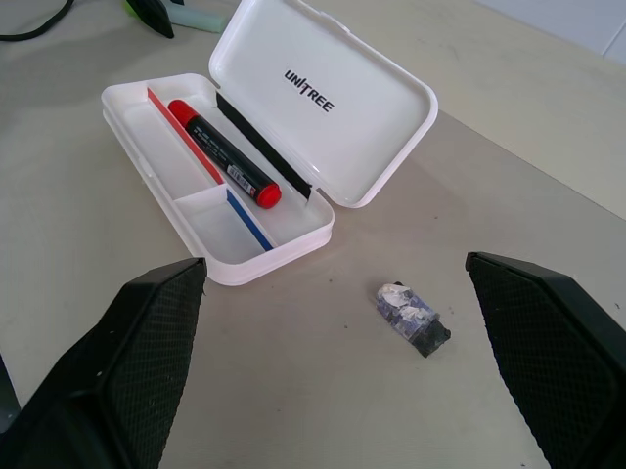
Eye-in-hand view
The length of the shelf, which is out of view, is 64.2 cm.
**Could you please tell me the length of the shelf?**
64.2 cm

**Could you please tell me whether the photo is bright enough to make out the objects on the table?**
Yes, it's bright enough

**Depth to the red marker near [223, 156], please. Answer in millimetres.**
266

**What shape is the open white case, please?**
Rectangular with rounded corners

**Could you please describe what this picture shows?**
An open white pencil case with a red-capped marker inside sits on a grey-beige surface near a small worn block-like item, with two dark gripper fingers at the edges of the view.

**What's the depth to point [124, 401] in millimetres?**
59

**What's the depth to the point near [410, 312] in millimetres?**
204

